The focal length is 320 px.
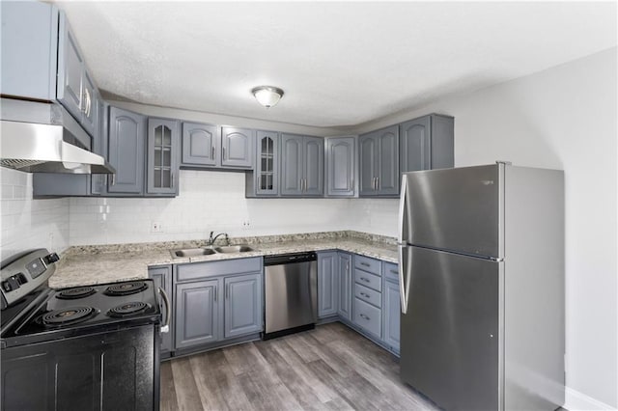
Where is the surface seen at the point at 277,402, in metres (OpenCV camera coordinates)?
(-0.23, 1.44, 2.30)

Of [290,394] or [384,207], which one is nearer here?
[290,394]

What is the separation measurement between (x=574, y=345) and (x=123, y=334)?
287 centimetres

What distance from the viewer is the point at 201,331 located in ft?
9.88

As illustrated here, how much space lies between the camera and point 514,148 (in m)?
2.58

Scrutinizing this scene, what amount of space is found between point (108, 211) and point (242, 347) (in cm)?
193

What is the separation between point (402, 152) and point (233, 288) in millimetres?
2199

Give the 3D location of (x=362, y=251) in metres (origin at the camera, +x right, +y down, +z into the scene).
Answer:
(0.57, 0.49, 3.36)

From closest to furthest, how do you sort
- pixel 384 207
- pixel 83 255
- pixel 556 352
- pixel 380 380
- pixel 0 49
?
pixel 0 49 < pixel 556 352 < pixel 380 380 < pixel 83 255 < pixel 384 207

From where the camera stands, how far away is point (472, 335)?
198 centimetres

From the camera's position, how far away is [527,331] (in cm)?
198

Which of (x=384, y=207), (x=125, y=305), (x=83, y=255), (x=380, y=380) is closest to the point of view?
(x=125, y=305)

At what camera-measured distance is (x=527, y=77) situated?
97.7 inches

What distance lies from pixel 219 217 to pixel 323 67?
84.2 inches

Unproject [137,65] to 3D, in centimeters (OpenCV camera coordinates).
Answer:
(-127, -104, 234)

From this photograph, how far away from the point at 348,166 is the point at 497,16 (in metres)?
2.37

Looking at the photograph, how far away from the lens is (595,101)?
6.95ft

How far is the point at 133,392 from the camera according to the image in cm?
155

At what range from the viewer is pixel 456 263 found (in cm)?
206

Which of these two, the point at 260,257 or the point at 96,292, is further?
the point at 260,257

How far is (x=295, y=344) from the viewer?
3217 millimetres

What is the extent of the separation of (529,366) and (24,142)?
2886 mm

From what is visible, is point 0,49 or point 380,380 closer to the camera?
point 0,49
